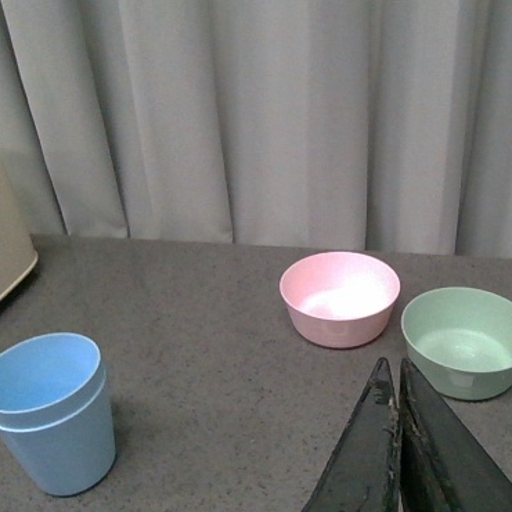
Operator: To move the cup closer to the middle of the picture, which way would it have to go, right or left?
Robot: right
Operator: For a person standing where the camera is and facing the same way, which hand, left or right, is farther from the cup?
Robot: right
